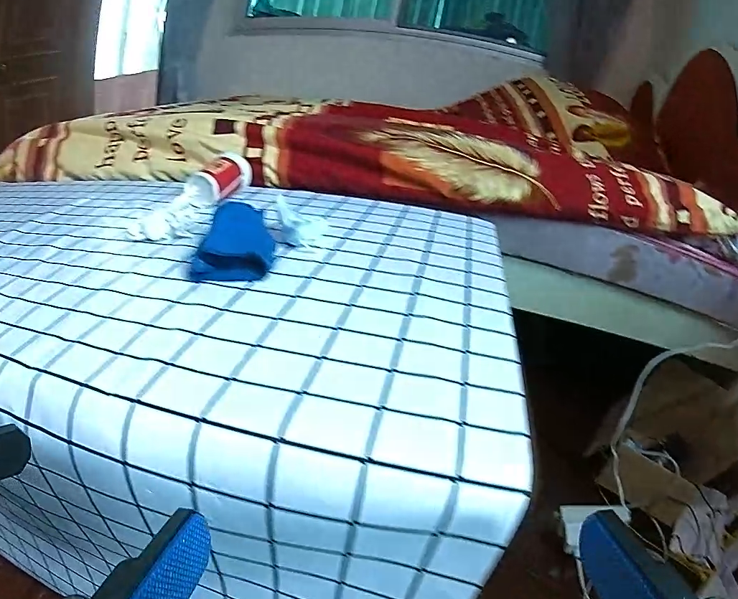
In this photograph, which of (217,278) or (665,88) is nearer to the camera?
(217,278)

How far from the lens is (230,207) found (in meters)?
0.41

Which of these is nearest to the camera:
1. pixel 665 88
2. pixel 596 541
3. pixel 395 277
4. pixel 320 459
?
pixel 596 541

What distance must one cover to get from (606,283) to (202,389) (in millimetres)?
710

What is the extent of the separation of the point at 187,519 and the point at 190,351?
0.643 feet

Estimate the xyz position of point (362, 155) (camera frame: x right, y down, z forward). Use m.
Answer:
(-0.012, -0.236, 0.688)

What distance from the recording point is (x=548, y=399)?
96.5 centimetres

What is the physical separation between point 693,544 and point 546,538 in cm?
31.7

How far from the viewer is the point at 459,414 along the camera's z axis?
236 millimetres

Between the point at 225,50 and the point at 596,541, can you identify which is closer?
the point at 596,541

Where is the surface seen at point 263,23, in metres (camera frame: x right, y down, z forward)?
(-0.550, -1.464, 1.915)

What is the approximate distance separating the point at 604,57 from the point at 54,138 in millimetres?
2132

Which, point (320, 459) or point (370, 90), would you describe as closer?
point (320, 459)

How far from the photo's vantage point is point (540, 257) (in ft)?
2.35

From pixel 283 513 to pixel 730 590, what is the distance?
2.700 feet

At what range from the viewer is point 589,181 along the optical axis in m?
0.67

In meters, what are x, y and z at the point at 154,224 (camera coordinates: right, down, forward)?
(-0.235, -0.091, 0.443)

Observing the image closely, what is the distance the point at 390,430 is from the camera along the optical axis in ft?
0.73

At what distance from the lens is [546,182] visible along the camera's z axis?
665 millimetres

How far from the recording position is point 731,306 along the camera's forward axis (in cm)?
66.1

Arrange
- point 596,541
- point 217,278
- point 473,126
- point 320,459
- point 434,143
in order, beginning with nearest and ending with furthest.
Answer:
point 596,541 → point 320,459 → point 217,278 → point 434,143 → point 473,126

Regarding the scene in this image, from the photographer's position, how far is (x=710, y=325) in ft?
2.27

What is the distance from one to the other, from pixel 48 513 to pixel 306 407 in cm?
27.4
